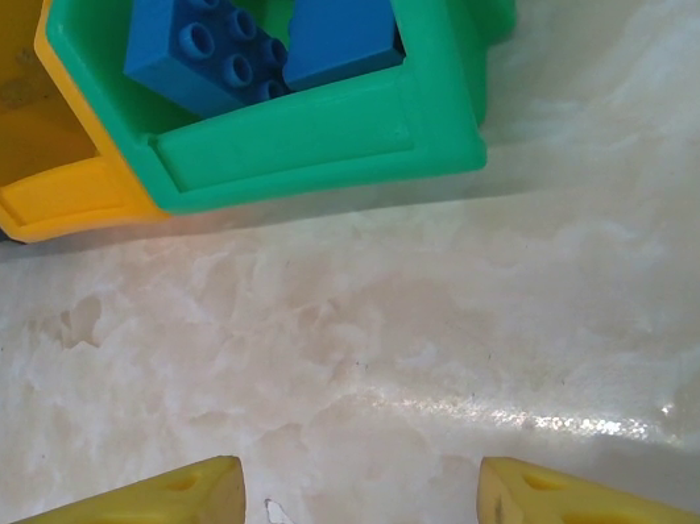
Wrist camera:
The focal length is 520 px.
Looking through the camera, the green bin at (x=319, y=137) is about 5.6 in away.
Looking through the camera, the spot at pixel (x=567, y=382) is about 5.1 in away.
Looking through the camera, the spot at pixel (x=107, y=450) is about 9.2 in away.
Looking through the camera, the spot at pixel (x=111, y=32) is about 6.6 in away.
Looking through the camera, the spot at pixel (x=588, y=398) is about 4.9 in away.
